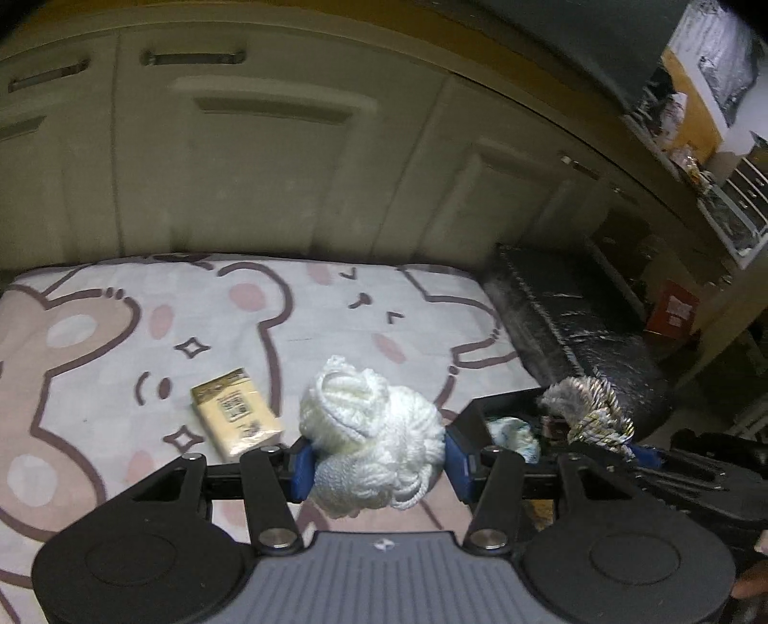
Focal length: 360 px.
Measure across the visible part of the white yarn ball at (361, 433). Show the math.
Actual span ~ 5.1 cm
Endpoints: (309, 440), (443, 424)
Span in the image = sqrt((443 - 309)**2 + (440 - 424)**2) = 135 px
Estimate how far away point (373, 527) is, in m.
0.275
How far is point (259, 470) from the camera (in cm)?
8.9
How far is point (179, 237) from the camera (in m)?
0.378
